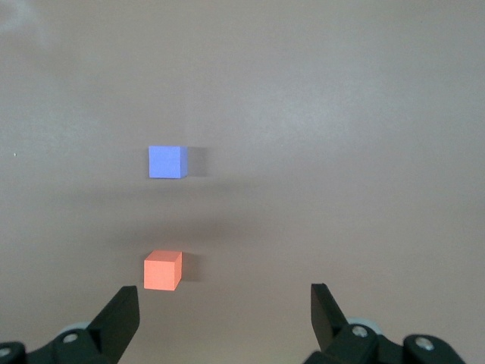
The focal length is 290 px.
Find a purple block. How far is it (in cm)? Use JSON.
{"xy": [167, 161], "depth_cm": 55.3}
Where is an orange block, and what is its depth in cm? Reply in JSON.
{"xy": [163, 270], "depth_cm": 58.4}
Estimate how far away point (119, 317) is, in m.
0.126
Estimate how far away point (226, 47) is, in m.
0.580
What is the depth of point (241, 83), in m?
0.589
